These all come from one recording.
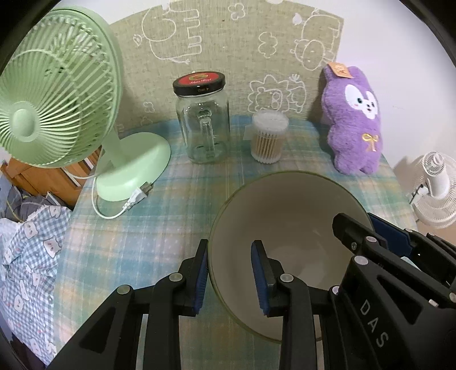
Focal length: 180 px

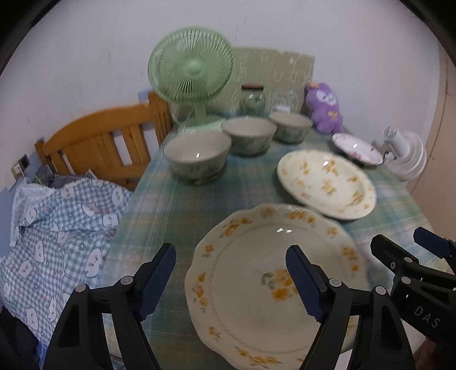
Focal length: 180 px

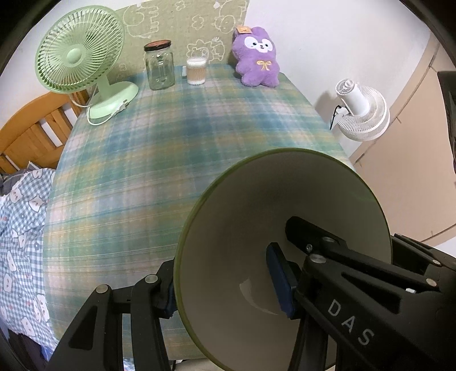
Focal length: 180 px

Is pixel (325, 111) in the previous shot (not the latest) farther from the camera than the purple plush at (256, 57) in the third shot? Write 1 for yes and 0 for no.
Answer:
1
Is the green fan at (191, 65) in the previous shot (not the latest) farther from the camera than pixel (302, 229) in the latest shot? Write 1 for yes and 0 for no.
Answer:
1
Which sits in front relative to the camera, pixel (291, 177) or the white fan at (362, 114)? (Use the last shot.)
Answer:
pixel (291, 177)
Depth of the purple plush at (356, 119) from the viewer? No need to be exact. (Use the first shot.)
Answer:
22 centimetres
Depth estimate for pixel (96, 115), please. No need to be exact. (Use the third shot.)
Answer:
33 centimetres
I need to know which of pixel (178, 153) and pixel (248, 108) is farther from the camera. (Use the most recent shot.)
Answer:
pixel (248, 108)
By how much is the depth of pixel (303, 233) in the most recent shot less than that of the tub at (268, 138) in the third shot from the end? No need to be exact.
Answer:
14 centimetres
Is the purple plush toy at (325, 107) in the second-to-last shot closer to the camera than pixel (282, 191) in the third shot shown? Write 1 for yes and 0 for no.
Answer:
0
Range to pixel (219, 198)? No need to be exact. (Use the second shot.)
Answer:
30 centimetres
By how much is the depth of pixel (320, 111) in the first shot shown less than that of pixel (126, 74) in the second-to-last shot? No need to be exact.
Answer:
13 centimetres
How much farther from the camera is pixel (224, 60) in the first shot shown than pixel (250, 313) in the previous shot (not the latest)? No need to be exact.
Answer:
9 centimetres
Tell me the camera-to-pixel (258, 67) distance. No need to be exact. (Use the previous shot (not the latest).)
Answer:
49 centimetres
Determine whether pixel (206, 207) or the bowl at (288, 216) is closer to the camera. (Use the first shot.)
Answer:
the bowl at (288, 216)
